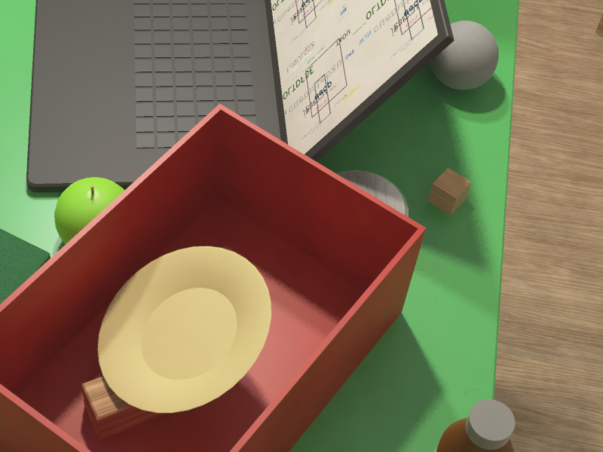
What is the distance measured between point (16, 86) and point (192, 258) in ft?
1.01

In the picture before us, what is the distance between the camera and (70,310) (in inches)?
35.60

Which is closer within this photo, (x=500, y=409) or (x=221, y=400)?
(x=500, y=409)

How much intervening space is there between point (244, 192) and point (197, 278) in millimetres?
124

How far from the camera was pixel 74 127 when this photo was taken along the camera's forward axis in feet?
3.47

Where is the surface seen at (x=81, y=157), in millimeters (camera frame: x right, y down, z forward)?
(-197, -62, 1039)

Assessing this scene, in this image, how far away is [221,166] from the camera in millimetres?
998

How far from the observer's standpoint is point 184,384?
0.85 m

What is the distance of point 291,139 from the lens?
1.06m

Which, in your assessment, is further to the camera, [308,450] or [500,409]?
[308,450]

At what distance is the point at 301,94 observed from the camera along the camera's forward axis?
1067 millimetres

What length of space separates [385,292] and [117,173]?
28.7 cm

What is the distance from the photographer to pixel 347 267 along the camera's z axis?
97.9 centimetres

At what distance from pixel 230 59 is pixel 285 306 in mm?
282

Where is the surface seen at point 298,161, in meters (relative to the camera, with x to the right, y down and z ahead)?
(-0.002, -0.051, 0.924)

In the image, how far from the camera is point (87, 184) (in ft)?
3.15
